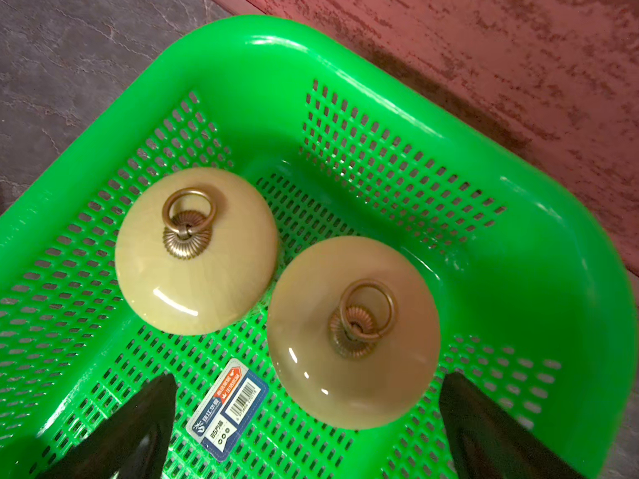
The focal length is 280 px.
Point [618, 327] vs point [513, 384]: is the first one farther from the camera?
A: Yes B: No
B
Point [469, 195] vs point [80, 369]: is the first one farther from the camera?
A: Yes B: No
B
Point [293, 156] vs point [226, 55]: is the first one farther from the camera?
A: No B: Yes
B
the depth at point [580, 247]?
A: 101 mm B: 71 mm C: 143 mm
C
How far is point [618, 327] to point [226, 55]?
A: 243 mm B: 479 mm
A
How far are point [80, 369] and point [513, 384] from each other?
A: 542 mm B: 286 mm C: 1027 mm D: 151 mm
B
